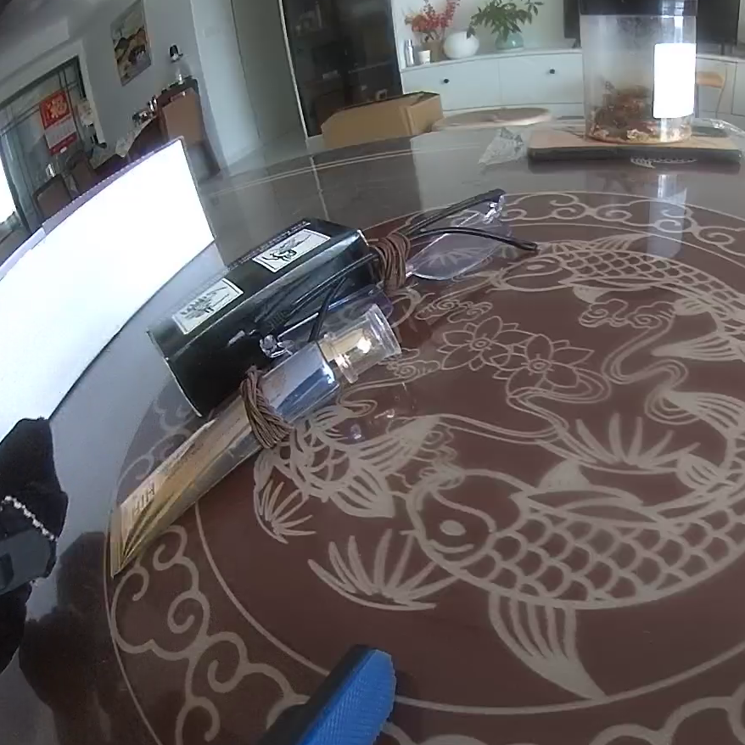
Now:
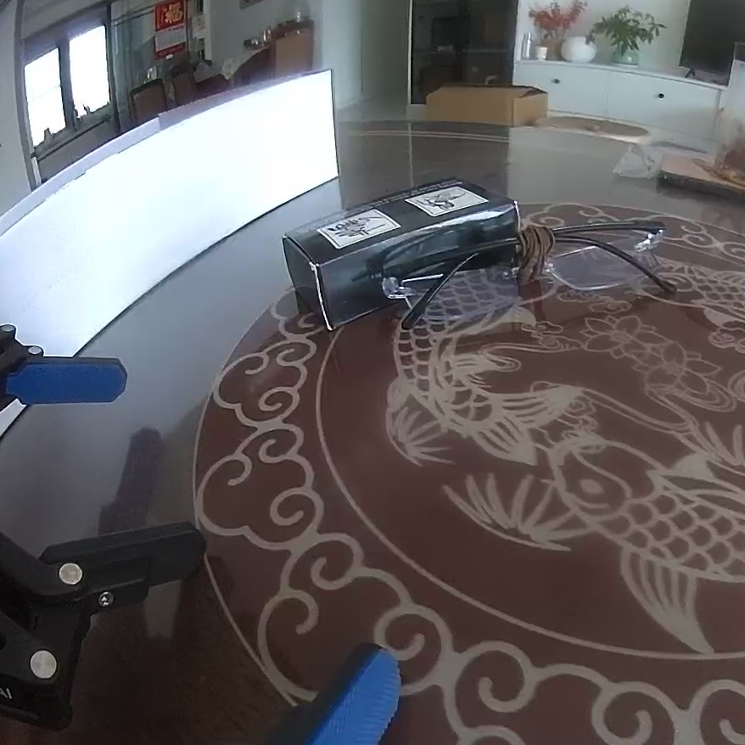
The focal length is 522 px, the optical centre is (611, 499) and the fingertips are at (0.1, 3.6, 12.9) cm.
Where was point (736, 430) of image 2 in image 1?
[613, 420]
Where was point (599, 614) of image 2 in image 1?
[472, 674]
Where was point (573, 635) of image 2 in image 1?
[448, 702]
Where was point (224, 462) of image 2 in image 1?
[127, 577]
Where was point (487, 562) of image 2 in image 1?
[356, 637]
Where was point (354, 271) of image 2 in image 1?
[206, 351]
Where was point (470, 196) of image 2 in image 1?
[314, 237]
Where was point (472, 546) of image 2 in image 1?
[340, 622]
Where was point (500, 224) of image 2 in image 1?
[351, 254]
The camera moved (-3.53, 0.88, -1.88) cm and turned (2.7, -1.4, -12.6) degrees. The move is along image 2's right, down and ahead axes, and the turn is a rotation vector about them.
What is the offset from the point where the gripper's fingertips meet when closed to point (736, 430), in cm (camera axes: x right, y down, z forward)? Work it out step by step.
In image 1: (613, 420)
Lens distortion: small
Without the rotation = (613, 420) rotated by (-2.7, 1.4, 12.6) degrees = (640, 448)
Shift in x = 640 - 736 = -96 px
Pixels from centre = 640 - 611 = 29 px
Depth = (focal length × move right - pixels from centre × move ahead) / shift = (522 × (-3.53) - 29 × (-1.88)) / (-96) = (-1842.66 - (-54.52)) / (-96) = -1788.14 / (-96) = 18.6 cm
Right of the camera ≈ 4.6 cm
Down from the camera ≈ -2.5 cm
From the fingertips = (right, down, depth) - fingertips = (4.6, -2.5, 18.6) - (0.1, 3.6, 12.9) = (4.5, -6.1, 5.7) cm
Between the fingers? no
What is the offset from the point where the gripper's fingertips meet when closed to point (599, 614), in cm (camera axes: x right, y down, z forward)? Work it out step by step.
In image 1: (472, 674)
Lens distortion: small
Without the rotation = (472, 674) rotated by (-2.7, 1.4, 12.6) degrees = (446, 667)
Shift in x = 446 - 599 = -153 px
Pixels from centre = 446 - 611 = -165 px
Depth = (focal length × move right - pixels from centre × move ahead) / shift = (522 × (-3.53) - (-165) × (-1.88)) / (-153) = (-1842.66 - 310.2) / (-153) = -2152.86 / (-153) = 14.1 cm
Right of the camera = (x - centre x) × depth / focal length = (599 - 611) × 14.1 / 522 = -0.3 cm
Down from the camera = (y - centre y) × depth / focal length = (614 - 499) × 14.1 / 522 = 3.1 cm
From the fingertips = (right, down, depth) - fingertips = (-0.3, 3.1, 14.1) - (0.1, 3.6, 12.9) = (-0.4, -0.5, 1.2) cm
Between the fingers? maybe
